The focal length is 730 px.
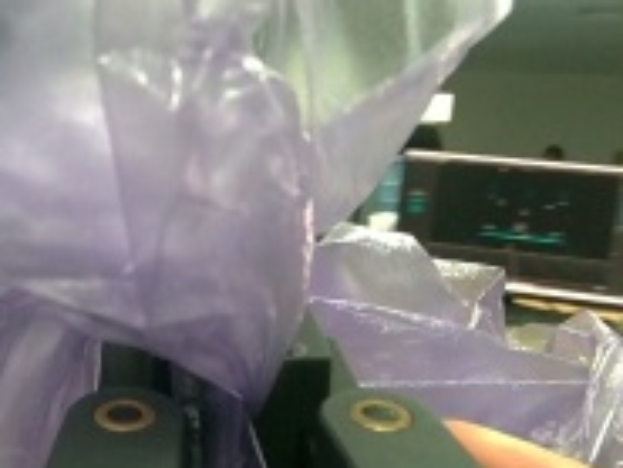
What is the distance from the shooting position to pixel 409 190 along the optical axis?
6.023 feet

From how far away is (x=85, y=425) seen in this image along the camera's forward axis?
69 mm

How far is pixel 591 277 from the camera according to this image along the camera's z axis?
74.99 inches

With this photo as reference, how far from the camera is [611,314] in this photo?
1.919 m

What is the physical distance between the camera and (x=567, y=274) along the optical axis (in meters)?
1.899

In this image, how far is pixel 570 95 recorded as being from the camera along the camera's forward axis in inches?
189.32

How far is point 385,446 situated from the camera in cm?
7.1

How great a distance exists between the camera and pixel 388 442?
7.1cm

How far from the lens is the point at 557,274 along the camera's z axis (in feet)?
6.227
